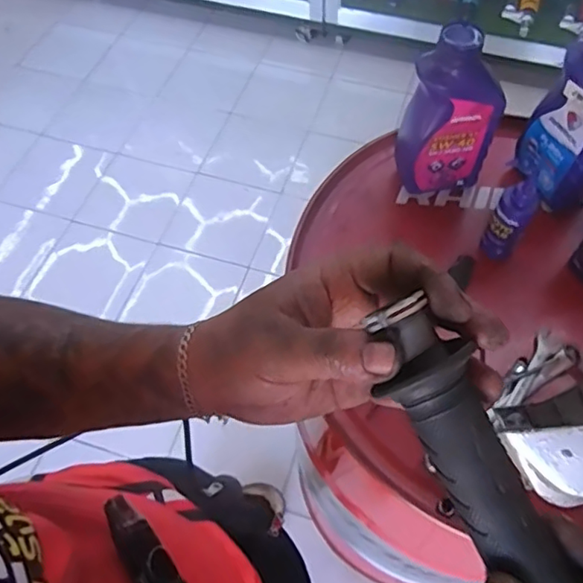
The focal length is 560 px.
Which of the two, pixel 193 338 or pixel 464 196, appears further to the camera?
pixel 464 196

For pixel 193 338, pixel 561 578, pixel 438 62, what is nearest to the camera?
pixel 561 578

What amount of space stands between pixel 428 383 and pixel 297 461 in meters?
1.296

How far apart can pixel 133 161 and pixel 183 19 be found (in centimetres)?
67.3

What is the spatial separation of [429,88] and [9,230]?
1695 millimetres

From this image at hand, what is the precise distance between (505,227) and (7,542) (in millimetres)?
561

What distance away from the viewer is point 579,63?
1.936 feet

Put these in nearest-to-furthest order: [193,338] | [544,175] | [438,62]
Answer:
[193,338] < [438,62] < [544,175]

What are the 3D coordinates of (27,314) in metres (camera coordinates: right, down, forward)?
(-0.168, 0.013, 0.376)

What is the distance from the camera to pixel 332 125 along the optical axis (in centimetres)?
227.3

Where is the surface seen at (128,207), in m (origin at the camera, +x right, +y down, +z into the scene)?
(-0.556, -0.298, 1.952)

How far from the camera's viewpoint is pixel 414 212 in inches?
30.10

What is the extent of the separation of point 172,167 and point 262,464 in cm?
112.8

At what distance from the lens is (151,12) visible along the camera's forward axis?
2253mm

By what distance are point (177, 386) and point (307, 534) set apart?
1237 millimetres

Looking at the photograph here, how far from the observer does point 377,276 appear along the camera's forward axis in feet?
0.873

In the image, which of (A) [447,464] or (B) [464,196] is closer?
(A) [447,464]

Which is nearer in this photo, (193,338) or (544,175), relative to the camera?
(193,338)

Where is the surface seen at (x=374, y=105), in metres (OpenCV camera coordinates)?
(0.338, -0.759, 2.203)

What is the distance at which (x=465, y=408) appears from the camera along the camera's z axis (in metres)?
0.233

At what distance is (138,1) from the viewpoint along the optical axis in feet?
7.429

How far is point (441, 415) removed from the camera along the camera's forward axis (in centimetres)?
23.5

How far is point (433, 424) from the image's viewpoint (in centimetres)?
23.7
